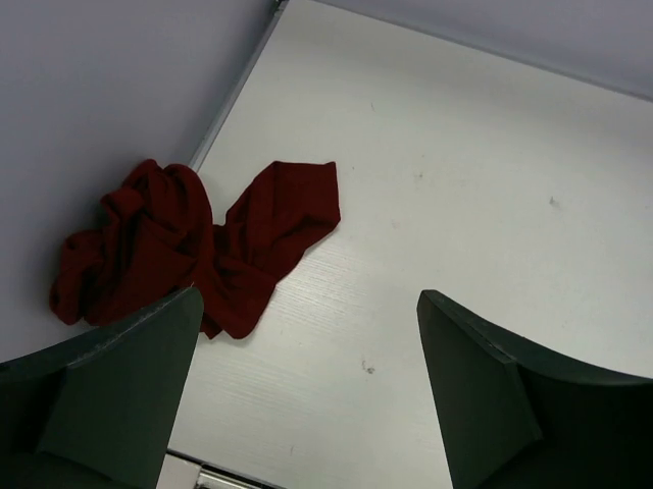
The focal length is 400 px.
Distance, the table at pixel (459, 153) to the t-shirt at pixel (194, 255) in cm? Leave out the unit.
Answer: 39.4
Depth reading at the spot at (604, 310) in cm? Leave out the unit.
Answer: 49.7
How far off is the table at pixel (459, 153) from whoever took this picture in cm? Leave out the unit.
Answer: 57.4
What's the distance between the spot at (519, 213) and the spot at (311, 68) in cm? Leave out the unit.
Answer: 37.4
